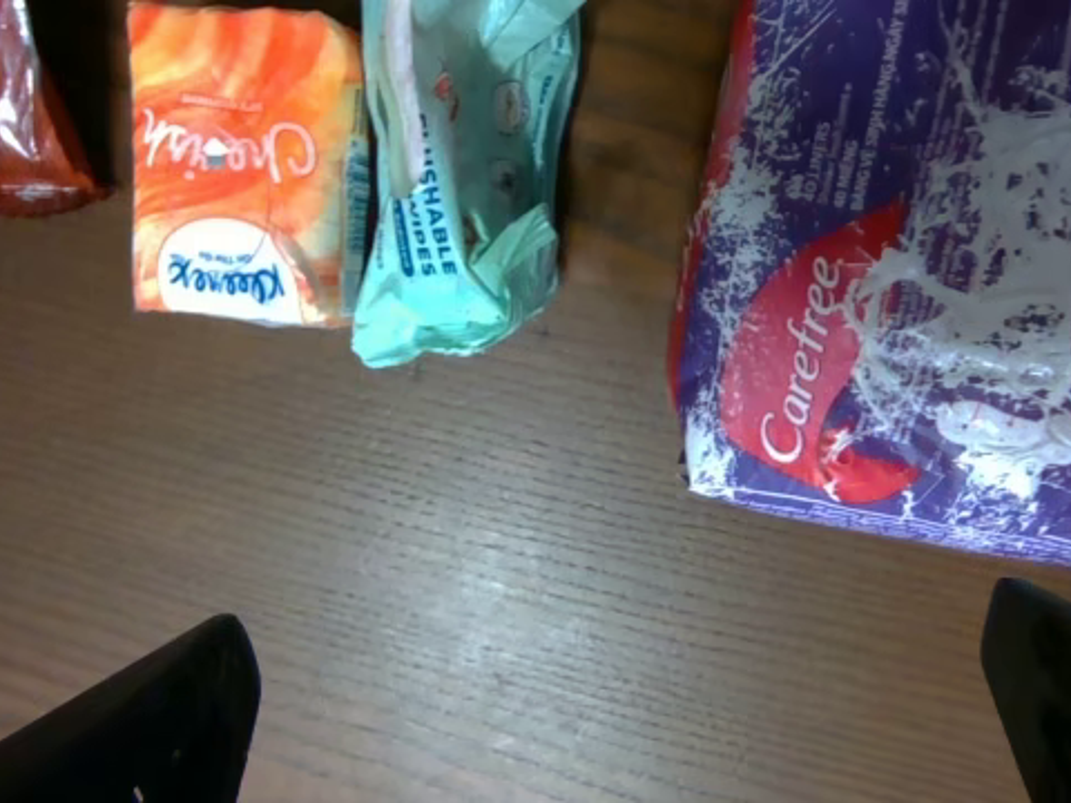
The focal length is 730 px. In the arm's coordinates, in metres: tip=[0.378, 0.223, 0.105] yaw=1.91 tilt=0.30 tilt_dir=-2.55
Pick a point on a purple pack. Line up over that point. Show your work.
Purple pack: at (994, 349)
Where the gripper would land: (629, 468)
Gap right in the image ~ 0.070 m
Gap up in the image ~ 0.039 m
Image right, in the arm's axes = (cos(yaw), sin(yaw)) = (cos(1.91), sin(1.91)) = (-0.333, 0.943)
Image up, in the arm's axes = (-sin(yaw), cos(yaw)) = (-0.943, -0.333)
Move = gap right * image right + gap up * image up = 0.070 * (-0.333, 0.943) + 0.039 * (-0.943, -0.333) = (-0.060, 0.053) m
New position = tip + move = (0.378, 0.223) + (-0.060, 0.053) = (0.318, 0.276) m
Length of the move = sqrt((-0.060)**2 + 0.053**2) = 0.080 m
Lined up before the move (within 0.02 m)? 0.080 >= 0.02, so no
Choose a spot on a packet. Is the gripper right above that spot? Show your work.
Packet: at (251, 110)
Where the gripper would land: (629, 468)
Gap right in the image ~ -0.087 m
Gap up in the image ~ 0.090 m
Image right, in the arm's axes = (cos(yaw), sin(yaw)) = (cos(1.91), sin(1.91)) = (-0.333, 0.943)
Image up, in the arm's axes = (-sin(yaw), cos(yaw)) = (-0.943, -0.333)
Move = gap right * image right + gap up * image up = -0.087 * (-0.333, 0.943) + 0.090 * (-0.943, -0.333) = (-0.056, -0.112) m
New position = tip + move = (0.378, 0.223) + (-0.056, -0.112) = (0.322, 0.111) m
Length of the move = sqrt((-0.056)**2 + (-0.112)**2) = 0.125 m
Lined up (within 0.02 m)? 0.125 >= 0.02, so no
